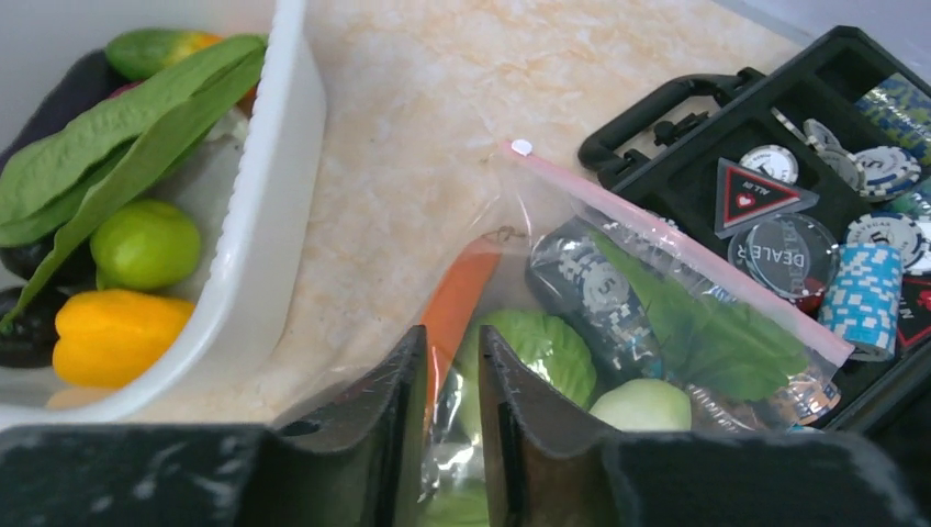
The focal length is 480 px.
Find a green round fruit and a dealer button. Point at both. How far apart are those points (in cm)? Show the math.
Green round fruit: at (145, 243), depth: about 33.7 cm
Dealer button: at (794, 255), depth: about 31.5 cm
Difference in the image plane: about 45.0 cm
Depth difference = 33.7 - 31.5 = 2.2 cm
Distance = sqrt(difference in the image plane^2 + depth difference^2) = sqrt(45.0^2 + 2.2^2) = 45.1 cm
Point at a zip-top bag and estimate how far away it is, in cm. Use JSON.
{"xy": [537, 215], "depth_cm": 36.0}
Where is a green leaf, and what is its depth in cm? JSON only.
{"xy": [704, 329], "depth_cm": 28.5}
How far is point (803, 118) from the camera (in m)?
0.367
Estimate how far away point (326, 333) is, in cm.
37.7
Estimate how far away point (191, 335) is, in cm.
22.8
